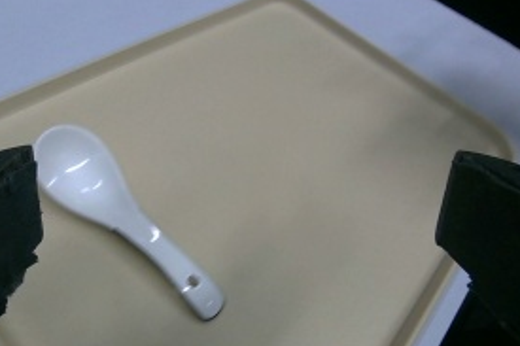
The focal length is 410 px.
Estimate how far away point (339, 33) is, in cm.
40.3
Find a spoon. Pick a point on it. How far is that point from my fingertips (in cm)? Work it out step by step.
Where the fingertips would meet: pixel (235, 176), depth ≈ 11.4 cm
Spoon: pixel (82, 180), depth ≈ 23.5 cm
Forward = object depth − fingertip depth = 23.5 − 11.4 = 12.1 cm
Right of the fingertips ≈ -7.7 cm
Down from the fingertips ≈ 1.0 cm
Distance = √(forward² + right² + down²) = √(12.1² + (-7.7)² + 1.0²) = 14.4 cm
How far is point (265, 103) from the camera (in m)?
0.324
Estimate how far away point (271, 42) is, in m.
0.377
